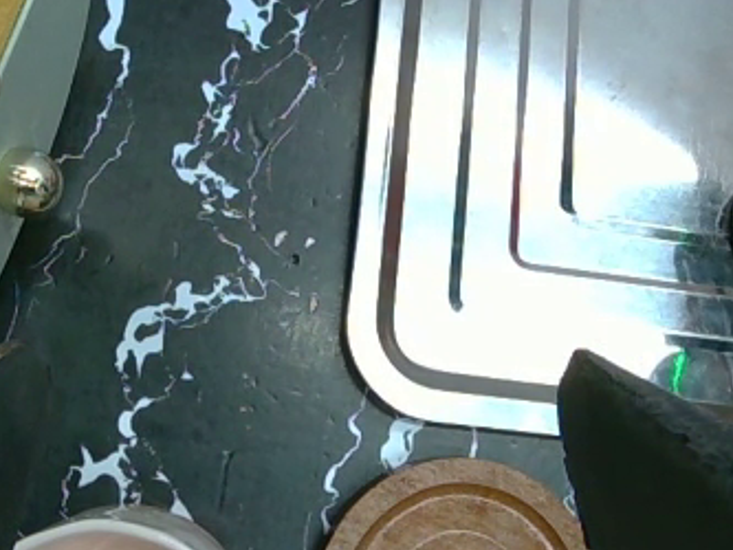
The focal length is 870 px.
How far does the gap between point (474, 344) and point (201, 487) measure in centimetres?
11.9

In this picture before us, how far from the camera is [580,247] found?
36.0 centimetres

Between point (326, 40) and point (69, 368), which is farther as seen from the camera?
point (326, 40)

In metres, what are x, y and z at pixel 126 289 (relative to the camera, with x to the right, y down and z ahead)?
(-0.093, 0.006, 0.329)

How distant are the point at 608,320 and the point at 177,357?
0.567 ft

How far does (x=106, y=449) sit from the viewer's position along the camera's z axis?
1.038 ft

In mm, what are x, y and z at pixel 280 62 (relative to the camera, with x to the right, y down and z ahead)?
(-36, -88, 356)

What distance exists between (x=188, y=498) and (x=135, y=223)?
0.107m

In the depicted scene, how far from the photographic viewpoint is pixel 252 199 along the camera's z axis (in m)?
0.343

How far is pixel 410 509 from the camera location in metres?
0.318

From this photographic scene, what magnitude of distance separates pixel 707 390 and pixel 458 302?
10.7 cm

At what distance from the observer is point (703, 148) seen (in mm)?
377

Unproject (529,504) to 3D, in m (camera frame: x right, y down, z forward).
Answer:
(0.060, 0.085, 0.326)

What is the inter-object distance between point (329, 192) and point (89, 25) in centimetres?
12.1

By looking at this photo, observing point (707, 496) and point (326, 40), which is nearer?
point (707, 496)

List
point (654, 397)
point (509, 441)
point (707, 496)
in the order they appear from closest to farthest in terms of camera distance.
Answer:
1. point (707, 496)
2. point (654, 397)
3. point (509, 441)

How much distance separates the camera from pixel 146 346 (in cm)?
32.6

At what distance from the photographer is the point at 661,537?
4.24 inches

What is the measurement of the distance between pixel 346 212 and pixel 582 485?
222mm

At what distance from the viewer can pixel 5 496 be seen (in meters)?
0.128

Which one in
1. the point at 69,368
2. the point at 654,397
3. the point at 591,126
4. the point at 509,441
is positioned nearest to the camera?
the point at 654,397

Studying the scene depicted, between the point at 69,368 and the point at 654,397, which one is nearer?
the point at 654,397

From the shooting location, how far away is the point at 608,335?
0.354 metres
